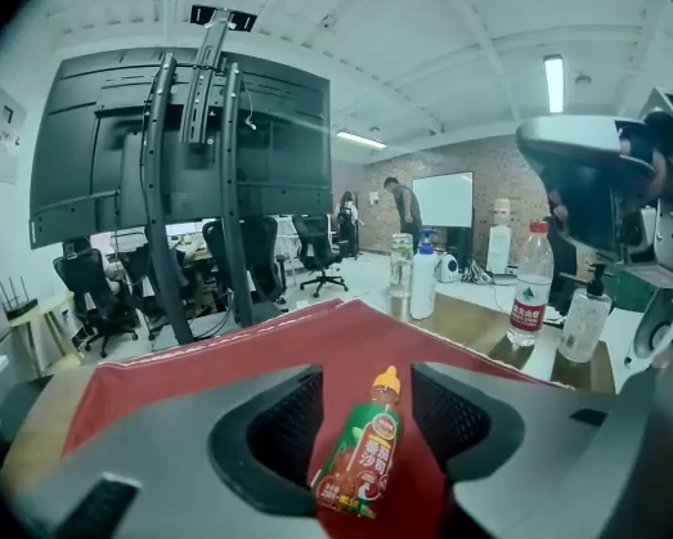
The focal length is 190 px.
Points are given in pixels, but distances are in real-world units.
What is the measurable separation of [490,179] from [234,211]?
417.3cm

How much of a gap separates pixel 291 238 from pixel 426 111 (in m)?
3.53

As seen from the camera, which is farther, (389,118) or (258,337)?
(389,118)

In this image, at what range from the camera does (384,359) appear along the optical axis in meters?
0.30

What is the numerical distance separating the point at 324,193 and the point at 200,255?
175.0cm

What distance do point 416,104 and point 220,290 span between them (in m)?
4.14

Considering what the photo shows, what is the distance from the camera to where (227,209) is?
1.761 feet

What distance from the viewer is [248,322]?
63.5cm

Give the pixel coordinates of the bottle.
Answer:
(362,450)

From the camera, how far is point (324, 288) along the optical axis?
9.341 ft

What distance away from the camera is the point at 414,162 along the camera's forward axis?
13.420 feet

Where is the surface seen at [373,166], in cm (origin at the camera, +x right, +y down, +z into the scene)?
(101.5, -298.0, 512.9)

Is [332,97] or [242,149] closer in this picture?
[242,149]

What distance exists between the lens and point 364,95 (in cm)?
256.9

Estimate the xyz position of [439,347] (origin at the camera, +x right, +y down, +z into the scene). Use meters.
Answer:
(0.178, 0.141, 0.299)

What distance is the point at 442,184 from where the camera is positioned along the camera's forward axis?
10.085 ft

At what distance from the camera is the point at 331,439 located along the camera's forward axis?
17.6 cm

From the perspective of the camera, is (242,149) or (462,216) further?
(462,216)
